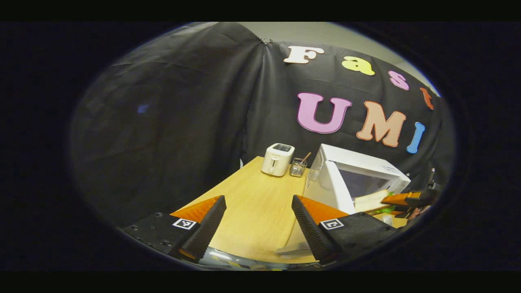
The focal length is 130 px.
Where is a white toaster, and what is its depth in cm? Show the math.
Position in the image: (277, 159)
Edges: (264, 155), (289, 163)
Size in pixels = √((289 − 264)² + (163 − 155)²) = 26 px
Real size ≈ 12.8 cm
Depth = focal length × real size / size in pixels = 130 × 12.8 / 26 = 64.0 cm
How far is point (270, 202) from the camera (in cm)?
46.0
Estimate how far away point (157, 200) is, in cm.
39.5
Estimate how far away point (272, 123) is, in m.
0.81
